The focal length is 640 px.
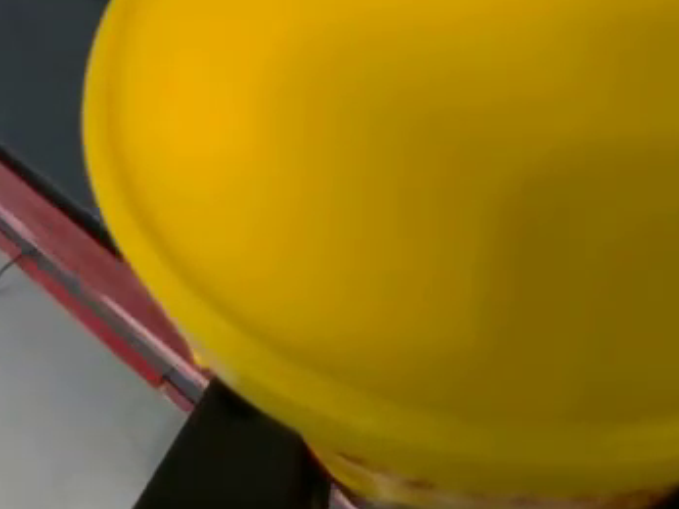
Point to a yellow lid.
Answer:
(544, 169)

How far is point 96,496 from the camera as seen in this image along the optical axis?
1.263 meters

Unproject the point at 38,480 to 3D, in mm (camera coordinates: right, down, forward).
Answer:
(-559, 426, 1300)

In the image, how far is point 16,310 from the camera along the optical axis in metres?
1.442

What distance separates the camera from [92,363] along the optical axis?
1.356 meters

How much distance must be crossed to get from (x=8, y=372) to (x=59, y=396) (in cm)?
12.9

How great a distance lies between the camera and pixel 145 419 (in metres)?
1.285

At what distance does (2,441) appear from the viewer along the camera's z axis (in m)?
1.344

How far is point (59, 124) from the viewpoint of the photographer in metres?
0.457

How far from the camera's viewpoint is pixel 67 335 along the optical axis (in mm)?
1393

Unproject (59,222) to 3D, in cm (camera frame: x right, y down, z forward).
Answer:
(-16.9, -2.0, 42.0)

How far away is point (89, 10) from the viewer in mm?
515

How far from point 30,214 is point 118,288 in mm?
86
